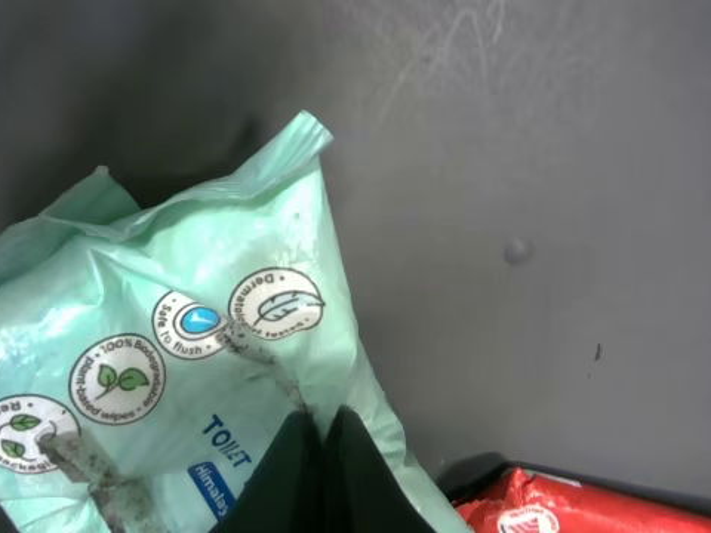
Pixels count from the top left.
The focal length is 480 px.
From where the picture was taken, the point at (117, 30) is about 0.097 metres away.
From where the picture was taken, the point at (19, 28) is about 0.094 metres away.
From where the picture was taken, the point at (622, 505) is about 0.134 metres away.
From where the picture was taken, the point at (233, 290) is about 0.091 metres away.
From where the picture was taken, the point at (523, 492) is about 0.126 metres away.
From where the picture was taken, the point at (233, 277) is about 0.091 metres away.
